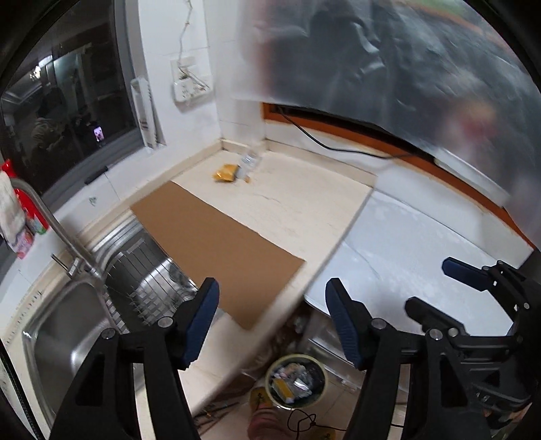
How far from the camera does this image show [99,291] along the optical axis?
34.9cm

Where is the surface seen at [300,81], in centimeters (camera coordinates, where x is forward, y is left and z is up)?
(39.2, -7.2, 34.5)

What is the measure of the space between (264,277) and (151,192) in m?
0.460

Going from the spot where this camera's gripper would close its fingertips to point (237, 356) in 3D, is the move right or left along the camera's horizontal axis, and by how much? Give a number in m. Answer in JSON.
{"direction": "left", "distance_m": 0.047}

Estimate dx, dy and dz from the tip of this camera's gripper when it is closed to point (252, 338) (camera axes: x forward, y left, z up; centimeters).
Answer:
(15.6, 2.6, -13.5)

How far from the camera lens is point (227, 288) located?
0.343m

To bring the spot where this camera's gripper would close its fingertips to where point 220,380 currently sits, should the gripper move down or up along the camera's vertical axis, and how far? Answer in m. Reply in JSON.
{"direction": "down", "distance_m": 0.189}

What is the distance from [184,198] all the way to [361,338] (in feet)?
1.795

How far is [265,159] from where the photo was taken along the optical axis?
656 mm

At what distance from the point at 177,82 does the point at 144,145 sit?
250 millimetres

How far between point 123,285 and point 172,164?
1.324 ft

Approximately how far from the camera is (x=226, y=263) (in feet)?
1.243

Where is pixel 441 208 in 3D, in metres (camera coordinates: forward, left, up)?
(0.405, -0.454, 0.053)

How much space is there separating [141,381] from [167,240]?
11.85 inches

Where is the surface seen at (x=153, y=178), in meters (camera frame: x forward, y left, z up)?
(0.564, 0.363, 0.158)

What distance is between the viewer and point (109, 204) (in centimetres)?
47.6

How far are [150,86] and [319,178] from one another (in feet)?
1.845

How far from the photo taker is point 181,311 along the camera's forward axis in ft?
0.275

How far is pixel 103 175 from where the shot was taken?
48.2cm

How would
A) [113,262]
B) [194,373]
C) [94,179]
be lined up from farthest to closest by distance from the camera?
[94,179]
[113,262]
[194,373]

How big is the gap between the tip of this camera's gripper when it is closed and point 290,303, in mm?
219

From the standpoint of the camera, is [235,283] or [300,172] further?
[300,172]

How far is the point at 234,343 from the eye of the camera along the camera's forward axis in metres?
0.282

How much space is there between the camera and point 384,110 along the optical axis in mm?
343

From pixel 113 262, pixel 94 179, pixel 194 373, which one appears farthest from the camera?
pixel 94 179

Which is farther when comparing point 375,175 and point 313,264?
point 375,175
